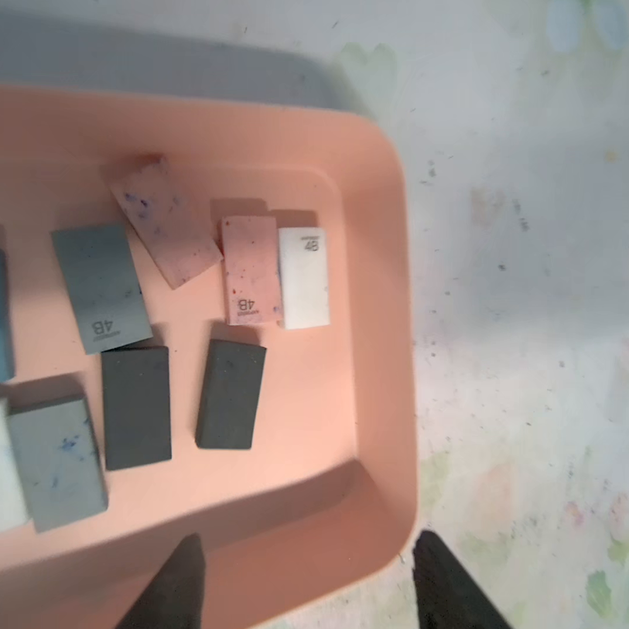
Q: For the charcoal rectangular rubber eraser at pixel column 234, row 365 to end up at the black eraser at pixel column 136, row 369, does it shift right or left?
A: left
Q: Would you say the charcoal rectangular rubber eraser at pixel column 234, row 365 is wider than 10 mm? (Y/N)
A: Y
